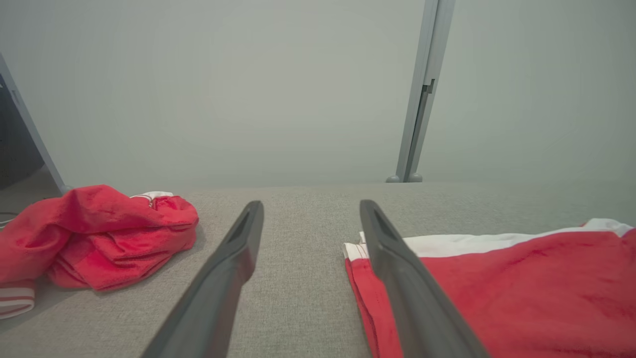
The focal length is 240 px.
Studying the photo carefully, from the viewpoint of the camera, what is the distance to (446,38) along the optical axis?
0.57m

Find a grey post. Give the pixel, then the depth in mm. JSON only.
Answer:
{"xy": [422, 90], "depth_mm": 633}

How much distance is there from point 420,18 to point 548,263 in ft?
1.86

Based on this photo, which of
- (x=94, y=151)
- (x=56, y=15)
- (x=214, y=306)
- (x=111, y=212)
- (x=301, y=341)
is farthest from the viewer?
(x=94, y=151)

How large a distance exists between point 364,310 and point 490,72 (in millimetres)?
703

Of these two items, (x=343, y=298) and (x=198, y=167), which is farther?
(x=198, y=167)

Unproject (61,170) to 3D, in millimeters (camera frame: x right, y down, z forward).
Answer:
(-716, -54, 648)

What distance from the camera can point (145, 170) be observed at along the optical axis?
2.196 ft

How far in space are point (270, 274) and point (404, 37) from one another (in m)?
0.60

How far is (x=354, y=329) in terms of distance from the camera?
0.19 meters

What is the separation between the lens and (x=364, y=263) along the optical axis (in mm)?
229

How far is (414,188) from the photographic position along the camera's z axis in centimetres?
40.5

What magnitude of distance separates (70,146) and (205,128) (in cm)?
37.2

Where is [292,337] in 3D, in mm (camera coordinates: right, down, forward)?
(-20, 113, 185)

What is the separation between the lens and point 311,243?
27.3cm

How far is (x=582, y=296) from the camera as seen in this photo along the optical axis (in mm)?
186

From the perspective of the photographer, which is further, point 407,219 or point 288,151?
point 288,151

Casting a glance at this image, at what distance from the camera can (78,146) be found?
62.3 cm

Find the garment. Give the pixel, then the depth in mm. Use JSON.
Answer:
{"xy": [497, 284], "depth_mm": 204}
